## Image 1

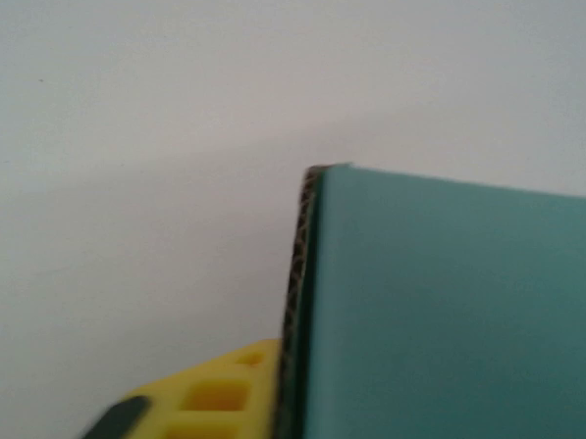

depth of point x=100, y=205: 17.2 cm
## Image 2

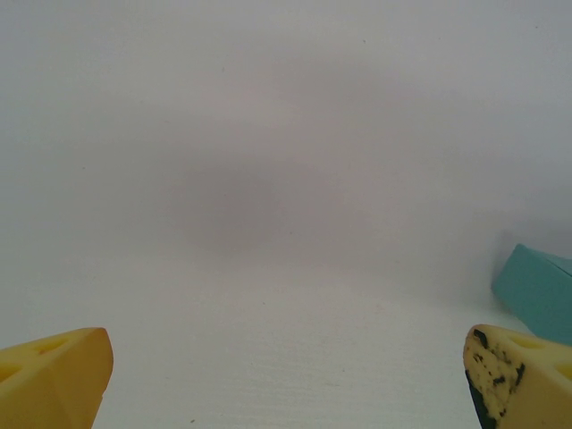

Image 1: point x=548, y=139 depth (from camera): 18.6 cm
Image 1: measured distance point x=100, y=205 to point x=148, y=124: 5.2 cm
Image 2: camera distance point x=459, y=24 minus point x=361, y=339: 10.5 cm
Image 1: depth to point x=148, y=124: 20.0 cm
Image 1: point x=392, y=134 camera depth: 19.0 cm
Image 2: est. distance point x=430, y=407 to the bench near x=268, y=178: 18.8 cm
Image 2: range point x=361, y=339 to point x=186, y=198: 15.2 cm
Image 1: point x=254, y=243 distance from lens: 15.8 cm
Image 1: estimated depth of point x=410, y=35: 23.8 cm
